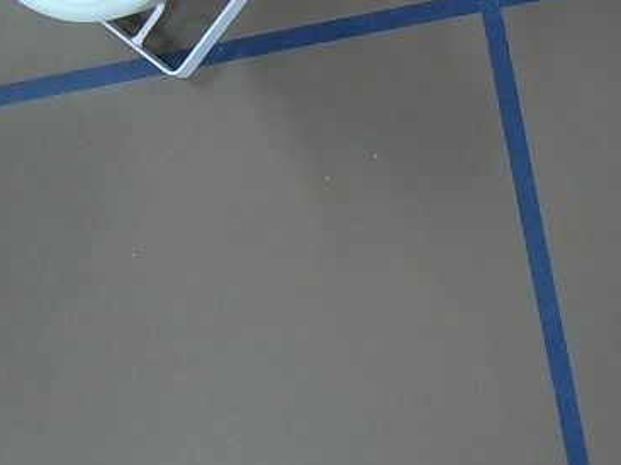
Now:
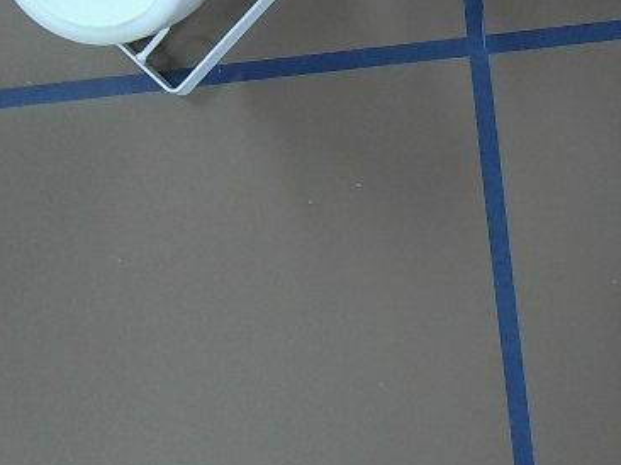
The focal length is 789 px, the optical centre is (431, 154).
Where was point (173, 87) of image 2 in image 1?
[173, 69]
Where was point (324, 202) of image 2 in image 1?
[342, 177]
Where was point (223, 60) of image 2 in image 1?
[223, 37]
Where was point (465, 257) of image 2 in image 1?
[493, 222]
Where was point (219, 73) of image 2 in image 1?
[220, 52]
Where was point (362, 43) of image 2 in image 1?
[367, 7]
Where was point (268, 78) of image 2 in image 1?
[272, 53]
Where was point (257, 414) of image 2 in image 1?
[290, 402]
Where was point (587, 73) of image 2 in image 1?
[607, 20]
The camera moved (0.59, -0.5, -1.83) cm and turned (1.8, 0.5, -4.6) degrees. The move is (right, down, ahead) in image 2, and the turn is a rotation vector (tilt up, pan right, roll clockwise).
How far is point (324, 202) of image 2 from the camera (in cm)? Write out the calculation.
In image 1: (342, 177)
Lens distortion: small
Without the rotation = (342, 177) rotated by (-1.8, -0.5, 4.6) degrees = (332, 194)
Shift in x = 332 - 324 = 8 px, too small to triangulate
Depth ≈ 39.5 cm
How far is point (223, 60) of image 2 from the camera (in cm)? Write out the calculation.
In image 1: (223, 37)
Lens distortion: small
Without the rotation = (223, 37) rotated by (-1.8, -0.5, 4.6) degrees = (226, 45)
Shift in y = 45 - 60 = -15 px
Pixels from centre = 45 - 154 = -109 px
Depth = (focal length · move down - pixels from centre · move ahead) / shift = (789 · (-0.5) - (-109) · (-1.83)) / (-15) = (-394.5 - 199.47) / (-15) = -593.97 / (-15) = 39.6 cm
